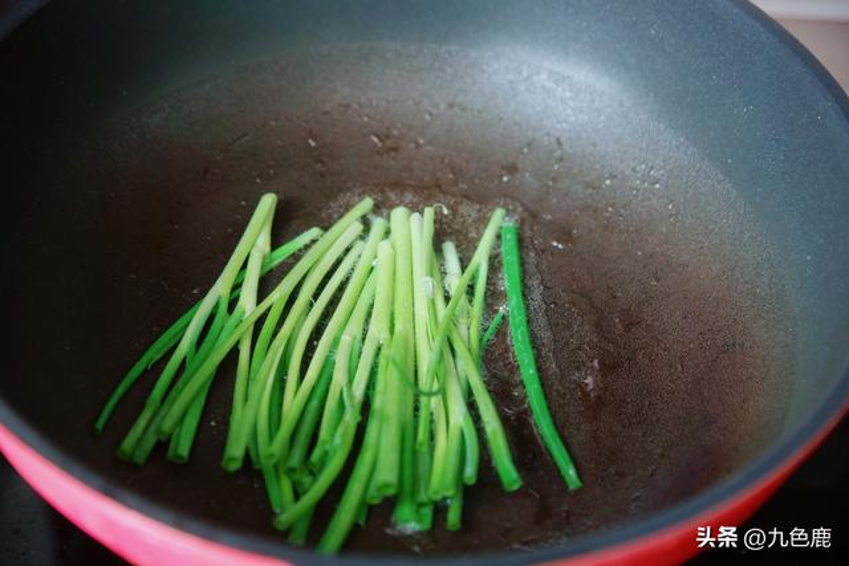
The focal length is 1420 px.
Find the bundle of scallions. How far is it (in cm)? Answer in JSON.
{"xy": [349, 369], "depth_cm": 44.7}
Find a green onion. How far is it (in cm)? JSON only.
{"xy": [528, 355], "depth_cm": 45.1}
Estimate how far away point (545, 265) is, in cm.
48.8
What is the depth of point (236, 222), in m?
0.496
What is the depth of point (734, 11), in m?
0.474
